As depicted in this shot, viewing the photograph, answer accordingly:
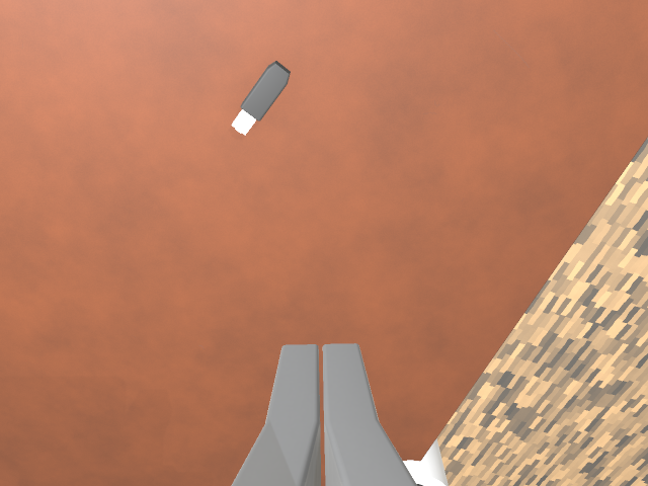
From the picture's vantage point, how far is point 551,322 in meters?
1.371

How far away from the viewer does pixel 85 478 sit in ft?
1.838

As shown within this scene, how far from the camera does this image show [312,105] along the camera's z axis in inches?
14.17

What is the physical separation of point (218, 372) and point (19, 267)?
19.2 cm

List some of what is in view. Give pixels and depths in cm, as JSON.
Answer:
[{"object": "plug", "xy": [261, 96], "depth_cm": 34.3}]

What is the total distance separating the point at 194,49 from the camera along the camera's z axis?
341 millimetres

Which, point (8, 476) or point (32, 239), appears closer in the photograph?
point (32, 239)

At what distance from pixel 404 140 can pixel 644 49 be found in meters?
0.168

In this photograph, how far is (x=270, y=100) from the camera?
34.4 centimetres

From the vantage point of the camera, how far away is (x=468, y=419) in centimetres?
155.4

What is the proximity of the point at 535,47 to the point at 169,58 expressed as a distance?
244 mm

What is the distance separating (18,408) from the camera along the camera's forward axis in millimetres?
506

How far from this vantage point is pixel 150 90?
35.4 centimetres

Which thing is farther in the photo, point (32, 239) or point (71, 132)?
point (32, 239)

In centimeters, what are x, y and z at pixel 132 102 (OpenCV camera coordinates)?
(-13.4, -9.8, 35.8)

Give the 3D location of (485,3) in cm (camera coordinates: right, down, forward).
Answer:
(10.4, -15.3, 32.8)

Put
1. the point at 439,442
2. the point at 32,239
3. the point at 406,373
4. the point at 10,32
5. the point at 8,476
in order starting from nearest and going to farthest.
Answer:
the point at 10,32
the point at 32,239
the point at 406,373
the point at 8,476
the point at 439,442

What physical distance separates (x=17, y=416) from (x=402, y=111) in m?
0.473
